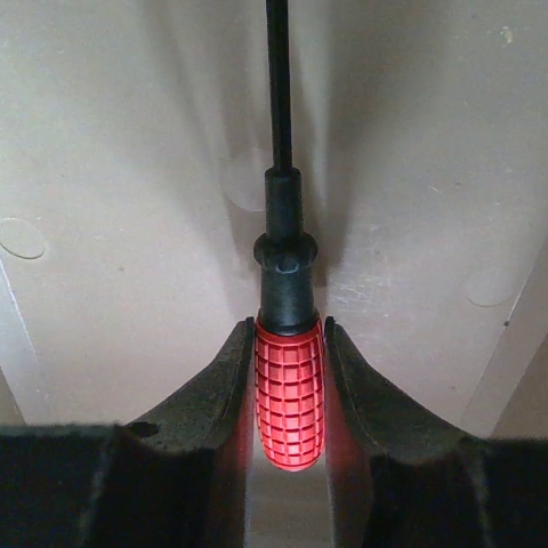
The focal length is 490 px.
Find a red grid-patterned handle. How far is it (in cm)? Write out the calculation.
Position in the image: (288, 394)
Endpoints: (255, 395), (323, 395)
Size in pixels = 323 - 255 = 68 px
Actual size ≈ 1.2 cm
Depth = focal length × actual size / size in pixels = 490 × 1.2 / 68 = 8.6 cm
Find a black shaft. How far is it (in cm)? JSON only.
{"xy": [277, 81], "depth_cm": 10.9}
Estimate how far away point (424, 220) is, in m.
0.144
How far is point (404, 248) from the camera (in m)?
0.150
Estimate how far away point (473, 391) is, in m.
0.186
